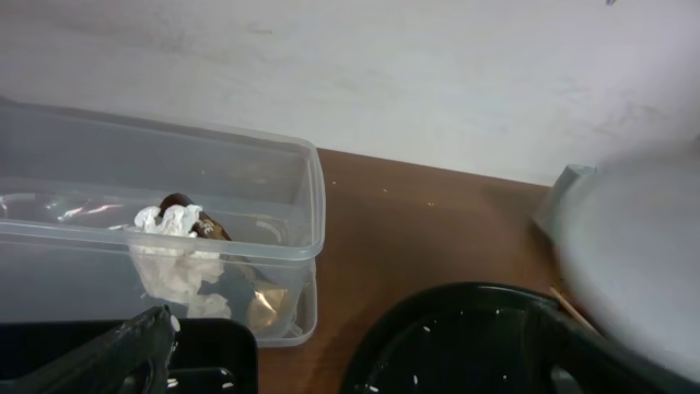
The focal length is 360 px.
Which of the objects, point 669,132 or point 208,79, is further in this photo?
point 669,132

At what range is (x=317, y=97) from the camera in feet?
1.896

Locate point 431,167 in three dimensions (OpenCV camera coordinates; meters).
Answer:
(0.151, -0.056, 0.670)

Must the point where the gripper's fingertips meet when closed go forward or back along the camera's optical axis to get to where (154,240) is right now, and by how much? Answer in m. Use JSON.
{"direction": "forward", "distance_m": 0.099}

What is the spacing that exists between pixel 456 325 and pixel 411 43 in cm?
42.1

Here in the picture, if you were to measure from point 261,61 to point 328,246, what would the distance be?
0.315 meters

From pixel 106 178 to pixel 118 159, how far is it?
1.24 inches

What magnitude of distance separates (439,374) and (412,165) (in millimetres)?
428

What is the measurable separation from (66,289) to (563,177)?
0.594 meters

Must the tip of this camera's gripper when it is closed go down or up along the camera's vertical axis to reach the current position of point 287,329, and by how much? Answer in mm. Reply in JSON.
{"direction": "down", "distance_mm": 68}

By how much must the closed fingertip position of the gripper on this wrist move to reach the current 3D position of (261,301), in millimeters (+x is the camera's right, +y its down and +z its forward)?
(-61, 38, 149)

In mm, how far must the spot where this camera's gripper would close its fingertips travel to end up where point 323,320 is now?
228

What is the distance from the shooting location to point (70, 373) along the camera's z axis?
0.061m

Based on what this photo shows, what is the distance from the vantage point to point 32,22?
1.550 feet

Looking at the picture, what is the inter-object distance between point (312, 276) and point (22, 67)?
52.5cm

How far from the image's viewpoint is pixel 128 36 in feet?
1.628

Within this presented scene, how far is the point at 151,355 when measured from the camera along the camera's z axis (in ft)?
0.277

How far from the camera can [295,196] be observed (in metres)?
0.392

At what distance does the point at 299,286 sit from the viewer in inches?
9.24

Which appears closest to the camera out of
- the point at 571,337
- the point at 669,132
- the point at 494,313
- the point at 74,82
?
the point at 571,337

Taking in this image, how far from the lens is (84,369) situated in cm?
6.4

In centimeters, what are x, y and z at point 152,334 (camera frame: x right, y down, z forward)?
(-4.8, 3.3, 8.5)

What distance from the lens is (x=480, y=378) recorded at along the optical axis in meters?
0.290

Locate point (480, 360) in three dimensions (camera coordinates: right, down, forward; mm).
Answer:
(112, 141, 305)

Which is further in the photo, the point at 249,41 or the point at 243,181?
the point at 249,41

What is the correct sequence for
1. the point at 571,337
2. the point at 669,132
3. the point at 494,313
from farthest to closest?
the point at 669,132, the point at 494,313, the point at 571,337
